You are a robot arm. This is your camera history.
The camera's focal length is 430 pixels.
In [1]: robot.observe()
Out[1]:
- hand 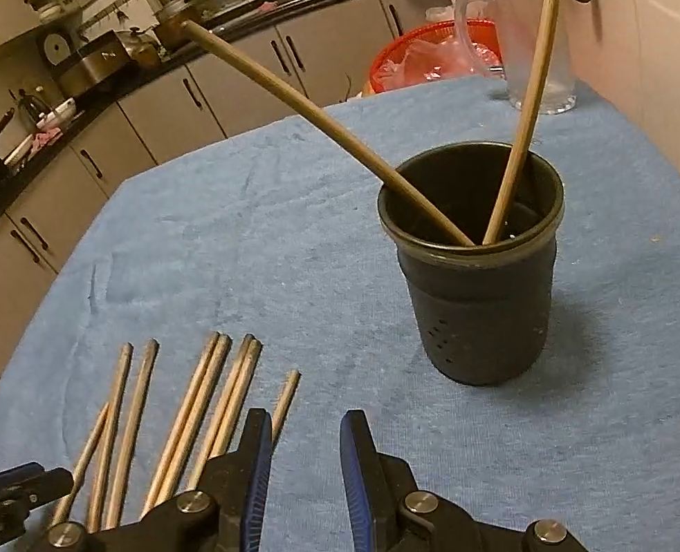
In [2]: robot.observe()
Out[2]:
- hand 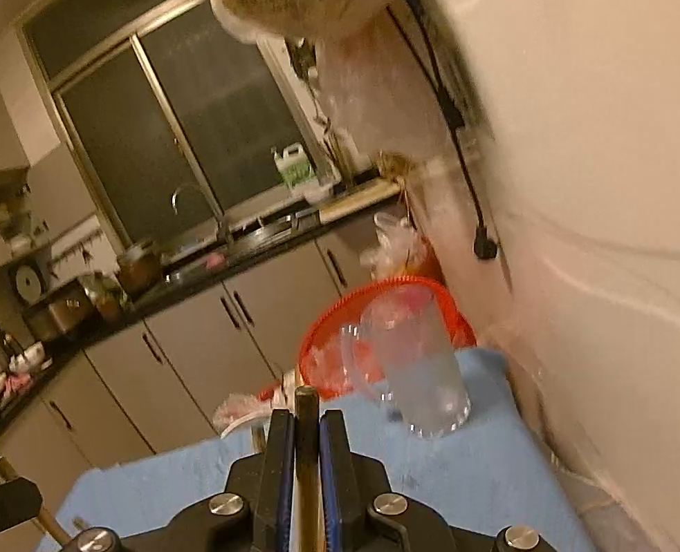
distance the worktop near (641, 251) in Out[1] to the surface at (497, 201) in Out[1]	14 cm
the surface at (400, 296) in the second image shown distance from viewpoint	44 cm
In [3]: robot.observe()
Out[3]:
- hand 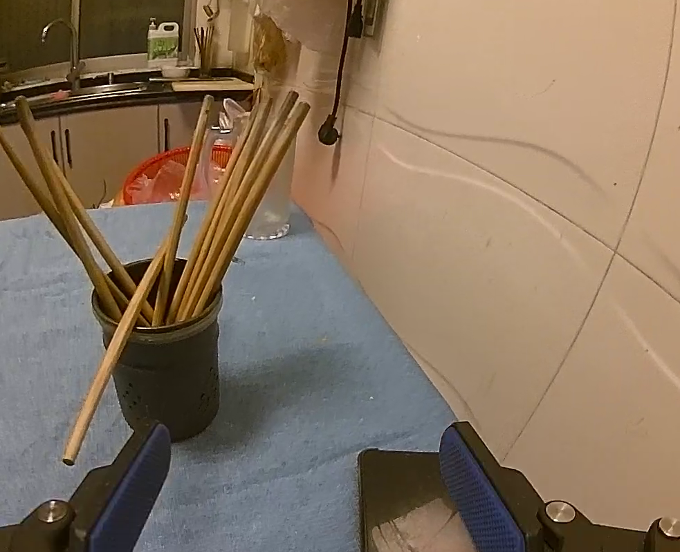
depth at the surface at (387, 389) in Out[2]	55 cm
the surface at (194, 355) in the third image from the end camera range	29 cm
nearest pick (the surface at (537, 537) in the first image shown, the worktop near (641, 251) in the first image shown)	The surface at (537, 537) in the first image shown
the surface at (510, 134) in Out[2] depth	41 cm
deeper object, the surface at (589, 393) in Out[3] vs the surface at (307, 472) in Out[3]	The surface at (589, 393) in Out[3]
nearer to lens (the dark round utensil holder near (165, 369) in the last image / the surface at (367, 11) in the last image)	The dark round utensil holder near (165, 369) in the last image
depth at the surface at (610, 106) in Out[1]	37 cm
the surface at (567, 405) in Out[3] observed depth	33 cm
